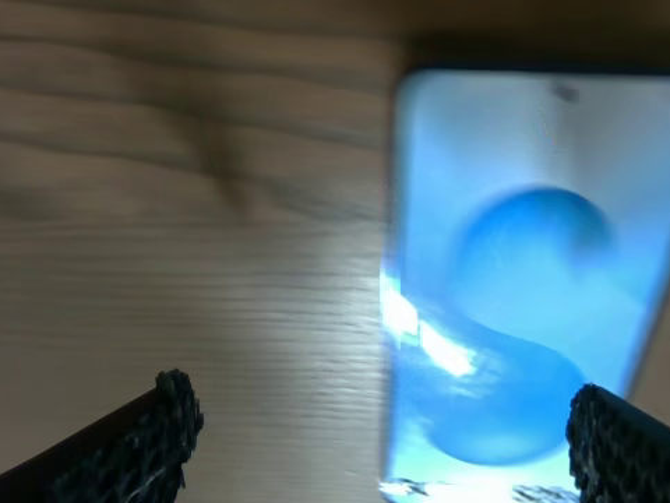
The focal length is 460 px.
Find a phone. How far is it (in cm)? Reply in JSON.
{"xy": [553, 161], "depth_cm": 10.6}
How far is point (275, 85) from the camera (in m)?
0.109
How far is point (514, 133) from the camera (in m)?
0.103
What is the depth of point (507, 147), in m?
0.105
